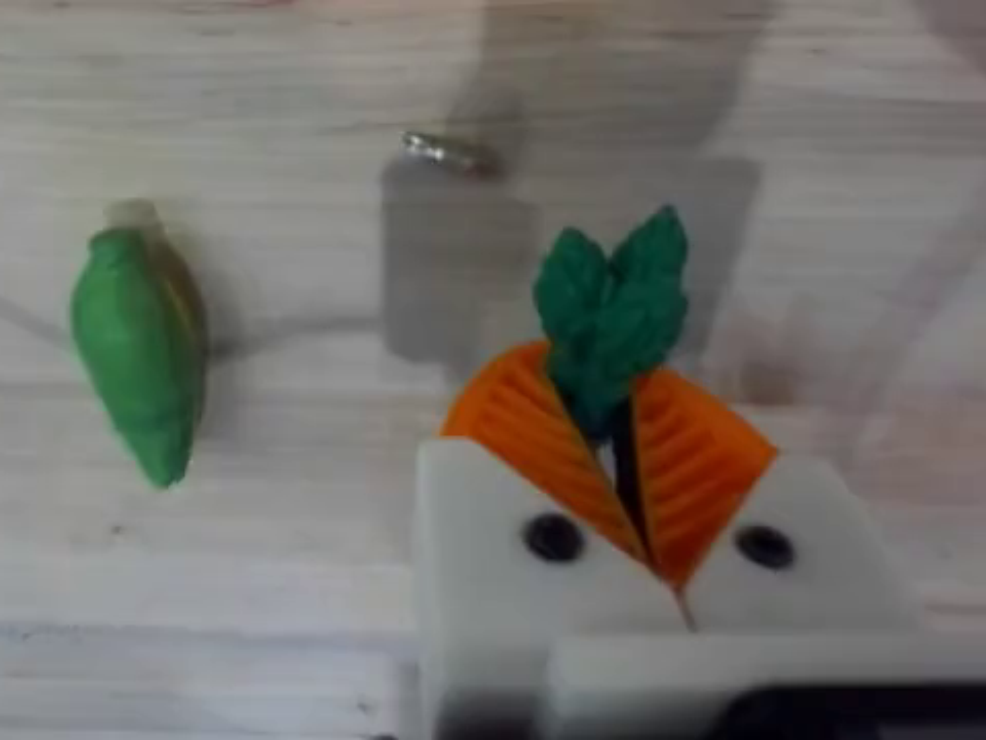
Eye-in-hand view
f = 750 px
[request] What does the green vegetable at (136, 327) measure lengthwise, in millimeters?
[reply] Roughly 68 millimeters.
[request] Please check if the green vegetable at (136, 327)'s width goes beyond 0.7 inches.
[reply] yes
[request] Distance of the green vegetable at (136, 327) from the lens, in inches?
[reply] About 8.1 inches from the camera.
